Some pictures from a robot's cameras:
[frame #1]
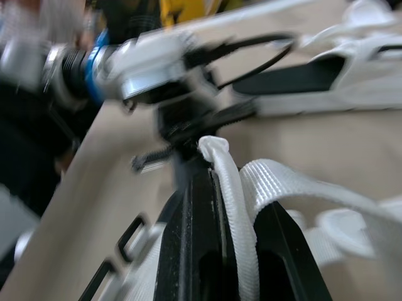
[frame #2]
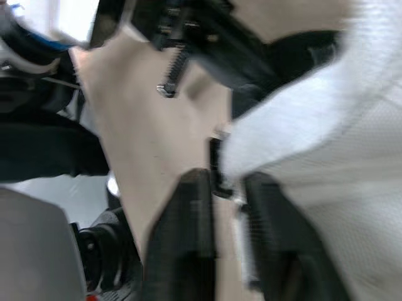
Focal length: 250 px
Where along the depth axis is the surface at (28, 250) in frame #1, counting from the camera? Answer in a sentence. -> Relative to the camera, the surface at (28, 250) in frame #1 sits at a depth of 9.5 inches.
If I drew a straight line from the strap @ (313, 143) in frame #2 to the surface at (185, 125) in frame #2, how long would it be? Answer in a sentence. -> From the strap @ (313, 143) in frame #2 to the surface at (185, 125) in frame #2 it is 6.4 inches.
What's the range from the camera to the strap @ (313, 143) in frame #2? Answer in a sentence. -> The distance between the lens and the strap @ (313, 143) in frame #2 is 3.3 inches.
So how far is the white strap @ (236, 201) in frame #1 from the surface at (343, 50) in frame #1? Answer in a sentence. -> A straight line from the white strap @ (236, 201) in frame #1 to the surface at (343, 50) in frame #1 would be 9.7 inches long.
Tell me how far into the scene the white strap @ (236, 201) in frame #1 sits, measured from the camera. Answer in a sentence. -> Judging by eye, the white strap @ (236, 201) in frame #1 is 2.5 inches from the camera.
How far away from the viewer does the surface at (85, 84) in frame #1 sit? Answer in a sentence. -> The camera sees the surface at (85, 84) in frame #1 at a depth of 11.0 inches.
